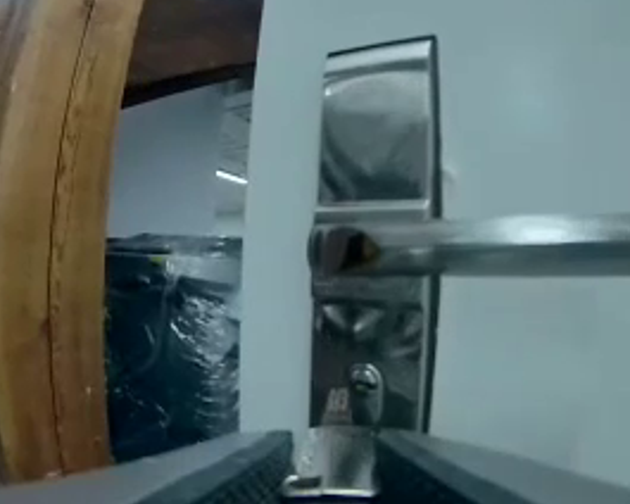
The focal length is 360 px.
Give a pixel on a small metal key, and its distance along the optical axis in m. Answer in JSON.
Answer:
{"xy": [336, 457], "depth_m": 0.101}

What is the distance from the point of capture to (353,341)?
186 millimetres

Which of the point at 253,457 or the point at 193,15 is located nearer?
the point at 253,457

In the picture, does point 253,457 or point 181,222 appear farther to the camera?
point 181,222

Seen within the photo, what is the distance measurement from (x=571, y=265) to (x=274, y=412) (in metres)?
0.188

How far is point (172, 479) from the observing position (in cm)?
7.1

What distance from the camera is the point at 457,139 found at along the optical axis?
17.2 centimetres

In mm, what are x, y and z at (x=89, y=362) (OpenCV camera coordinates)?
(-295, 143, 419)

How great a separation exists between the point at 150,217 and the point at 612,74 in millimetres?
2664

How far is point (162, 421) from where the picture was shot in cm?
79.9

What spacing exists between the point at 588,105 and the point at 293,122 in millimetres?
167

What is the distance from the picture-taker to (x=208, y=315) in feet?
2.716

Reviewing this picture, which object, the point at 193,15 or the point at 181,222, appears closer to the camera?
the point at 193,15

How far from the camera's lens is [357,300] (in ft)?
0.607

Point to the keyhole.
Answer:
[355, 398]

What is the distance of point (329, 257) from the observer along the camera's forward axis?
13.9cm

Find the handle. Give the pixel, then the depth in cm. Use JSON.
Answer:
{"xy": [495, 248], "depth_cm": 10.2}

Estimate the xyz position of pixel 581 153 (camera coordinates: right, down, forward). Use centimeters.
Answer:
(12.6, -4.7, 14.3)

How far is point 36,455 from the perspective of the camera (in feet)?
1.111

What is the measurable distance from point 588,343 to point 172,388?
0.861 m
